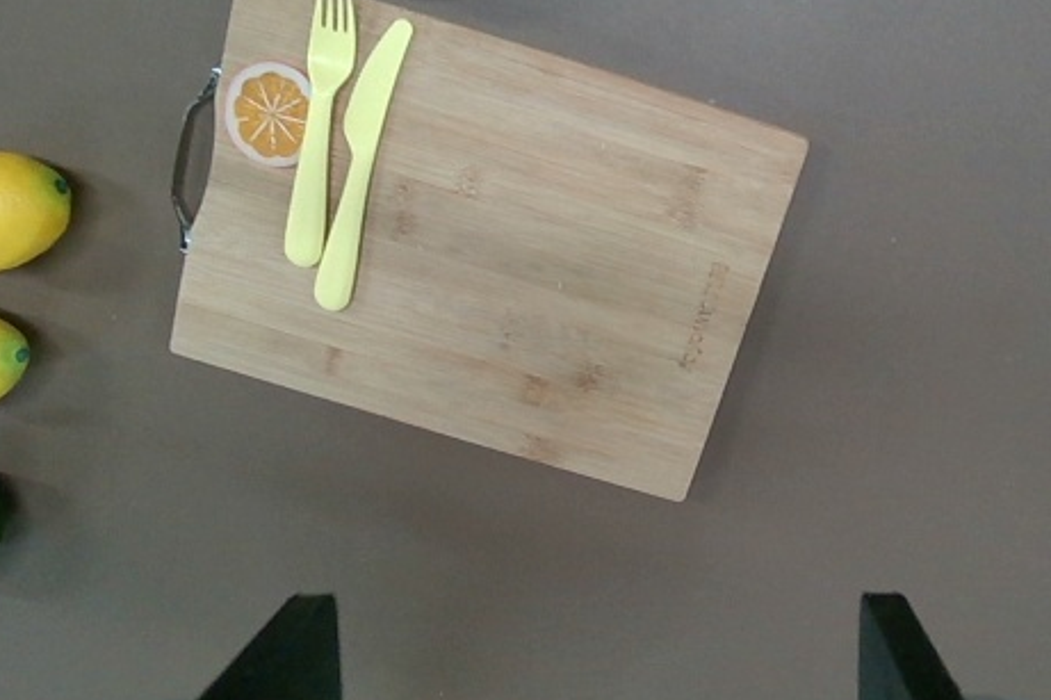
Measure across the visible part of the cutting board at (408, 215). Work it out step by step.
Physical size ≈ 32.3 cm
Edge pixels: (214, 157), (746, 318)
Size in pixels = √((746 − 214)² + (318 − 157)²) = 556 px
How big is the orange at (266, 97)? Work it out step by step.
Physical size ≈ 5.7 cm
Edge pixels: (255, 160), (273, 62)
Size in pixels = √((273 − 255)² + (160 − 62)²) = 100 px
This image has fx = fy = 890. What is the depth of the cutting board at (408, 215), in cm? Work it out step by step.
Depth = focal length × physical size ÷ size in pixels = 890 × 32.3 ÷ 556 = 51.7 cm
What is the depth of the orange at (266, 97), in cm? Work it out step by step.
Depth = focal length × physical size ÷ size in pixels = 890 × 5.7 ÷ 100 = 50.7 cm
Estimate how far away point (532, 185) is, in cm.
50.7
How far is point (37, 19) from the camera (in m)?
0.503
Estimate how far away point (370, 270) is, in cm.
52.0
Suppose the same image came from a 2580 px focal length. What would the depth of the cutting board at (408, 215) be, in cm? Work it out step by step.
Depth = focal length × physical size ÷ size in pixels = 2580 × 32.3 ÷ 556 = 149.9 cm
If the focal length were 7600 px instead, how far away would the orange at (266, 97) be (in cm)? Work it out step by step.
Depth = focal length × physical size ÷ size in pixels = 7600 × 5.7 ÷ 100 = 433.2 cm
